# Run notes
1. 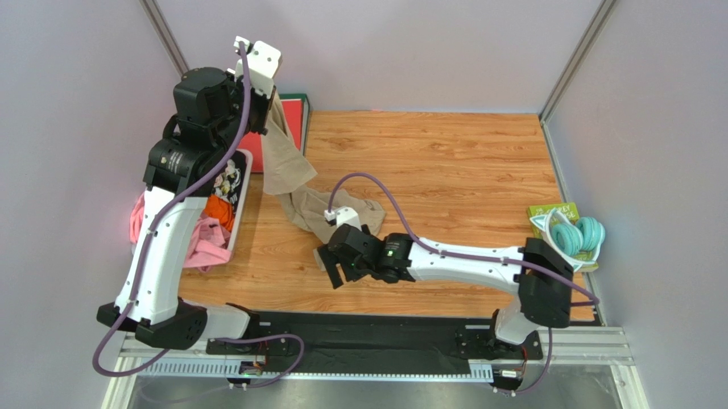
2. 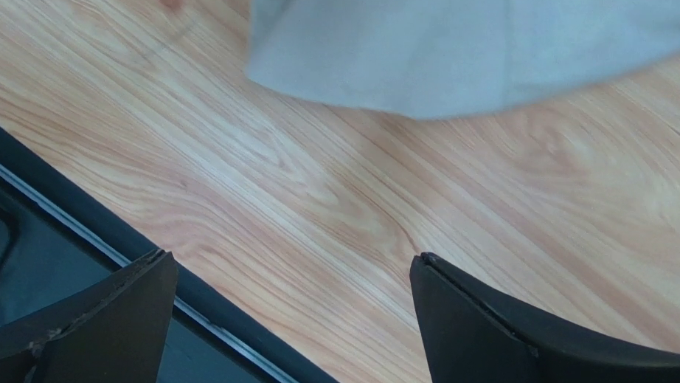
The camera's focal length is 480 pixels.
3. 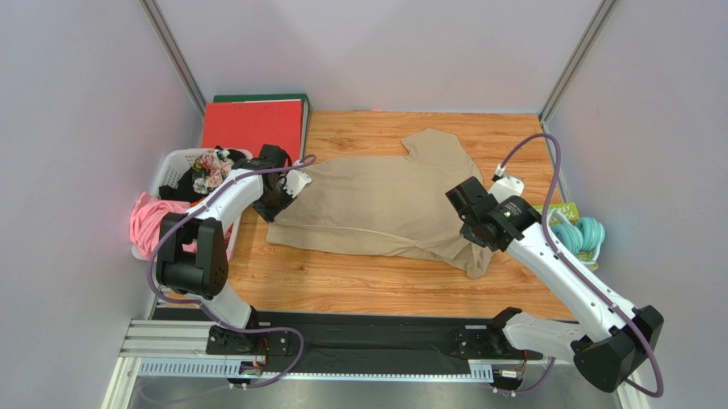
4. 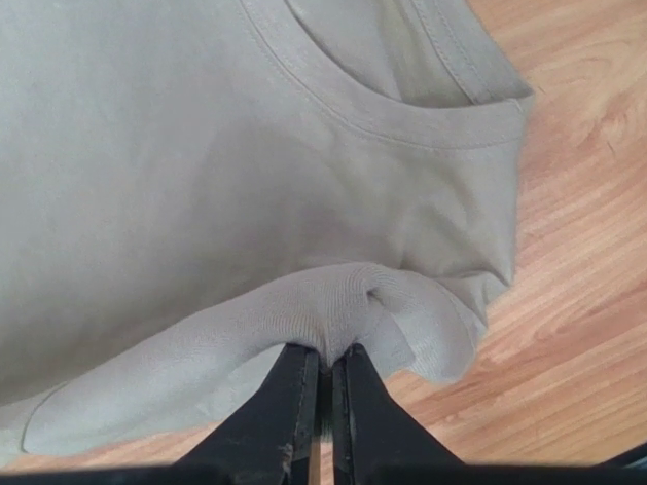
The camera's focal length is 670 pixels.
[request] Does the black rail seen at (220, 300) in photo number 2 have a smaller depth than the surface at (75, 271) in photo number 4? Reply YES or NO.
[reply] YES
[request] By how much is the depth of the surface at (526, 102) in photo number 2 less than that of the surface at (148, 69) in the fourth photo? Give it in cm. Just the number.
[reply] 6.4
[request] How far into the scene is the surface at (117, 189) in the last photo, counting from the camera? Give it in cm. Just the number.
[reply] 30.1
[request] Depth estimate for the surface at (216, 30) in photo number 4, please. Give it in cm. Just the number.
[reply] 28.8
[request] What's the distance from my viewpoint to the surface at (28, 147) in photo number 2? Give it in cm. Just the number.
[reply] 25.4
